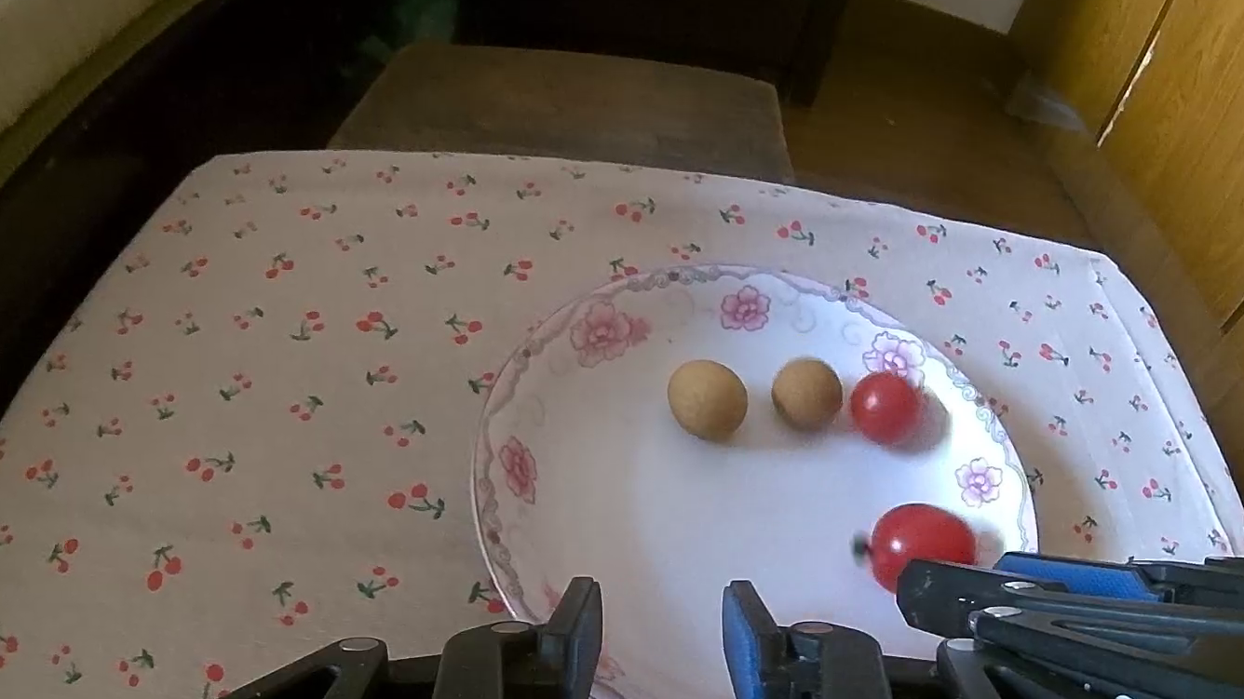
width across the red tomato at pixel 883,401 (centimetres): 2.7
